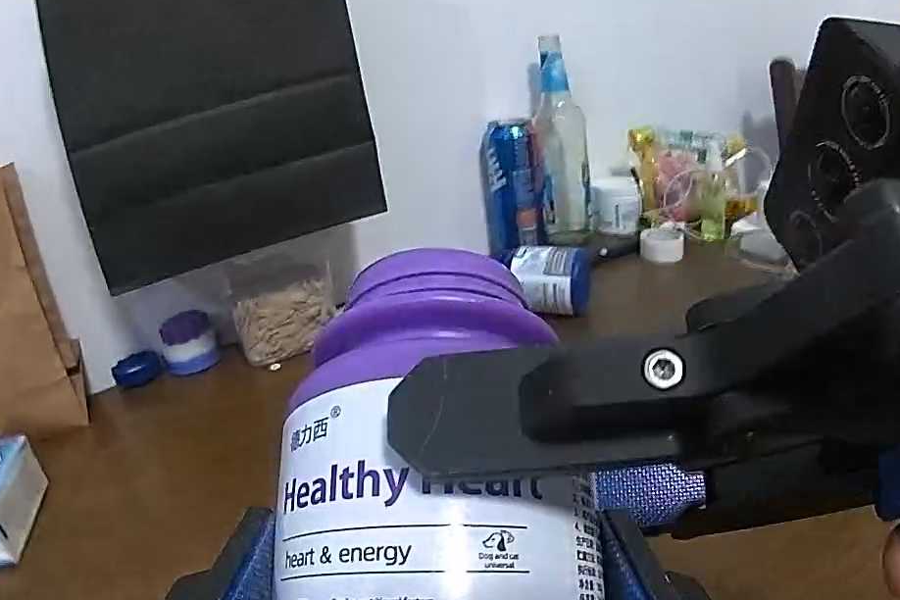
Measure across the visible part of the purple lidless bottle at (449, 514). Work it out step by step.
Physical size ≈ 5.3 cm
Edge pixels: (279, 519), (593, 511)
Apparent size = √((593 − 279)² + (519 − 511)²) = 314 px
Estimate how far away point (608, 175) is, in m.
0.78
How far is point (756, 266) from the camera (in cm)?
62.5
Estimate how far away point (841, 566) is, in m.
0.26
